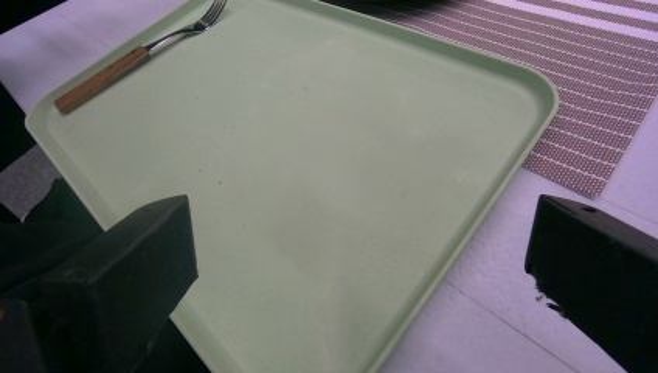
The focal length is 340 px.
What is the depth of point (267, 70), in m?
0.30
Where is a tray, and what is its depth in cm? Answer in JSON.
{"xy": [342, 132], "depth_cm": 24.5}
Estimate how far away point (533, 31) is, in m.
0.27
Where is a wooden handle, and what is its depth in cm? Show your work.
Position in the image: (72, 100)
Endpoints: (57, 109), (146, 50)
Size in the image = sqrt((146 - 57)**2 + (109 - 50)**2) = 107 px
Real size ~ 9.9 cm
Depth = focal length * real size / size in the image = 340 * 9.9 / 107 = 31.5 cm
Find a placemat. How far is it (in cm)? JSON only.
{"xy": [585, 42], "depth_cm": 25.3}
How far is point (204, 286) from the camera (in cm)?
19.9
